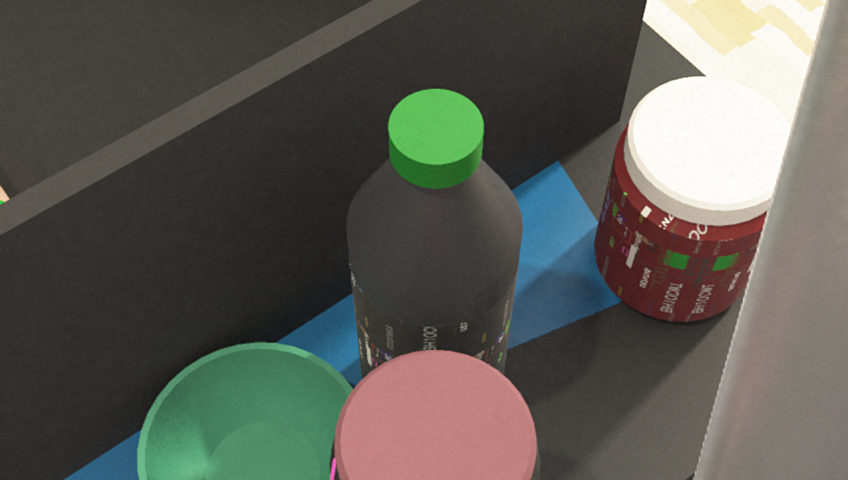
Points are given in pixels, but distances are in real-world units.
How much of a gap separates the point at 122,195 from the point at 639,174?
0.21 metres

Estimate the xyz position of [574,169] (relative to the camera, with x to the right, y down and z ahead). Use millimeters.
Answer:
(77, -36, 580)

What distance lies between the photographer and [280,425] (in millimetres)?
501

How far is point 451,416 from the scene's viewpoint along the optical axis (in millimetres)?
355

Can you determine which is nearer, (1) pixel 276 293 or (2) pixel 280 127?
(2) pixel 280 127

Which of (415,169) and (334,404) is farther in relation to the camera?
(334,404)

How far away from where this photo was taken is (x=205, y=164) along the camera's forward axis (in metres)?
0.40

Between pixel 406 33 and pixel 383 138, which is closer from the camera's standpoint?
pixel 406 33

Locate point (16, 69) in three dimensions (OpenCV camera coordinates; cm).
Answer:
(-21.9, -9.2, 61.2)

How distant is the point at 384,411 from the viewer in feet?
1.17

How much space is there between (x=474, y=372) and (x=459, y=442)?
0.02 metres

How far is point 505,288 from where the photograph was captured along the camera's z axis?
0.41 m

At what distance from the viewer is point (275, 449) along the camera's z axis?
0.49 m

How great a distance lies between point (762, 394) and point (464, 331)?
16.9cm

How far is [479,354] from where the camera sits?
436 mm

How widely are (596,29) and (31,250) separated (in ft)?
0.87

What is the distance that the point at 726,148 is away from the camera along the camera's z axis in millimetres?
467
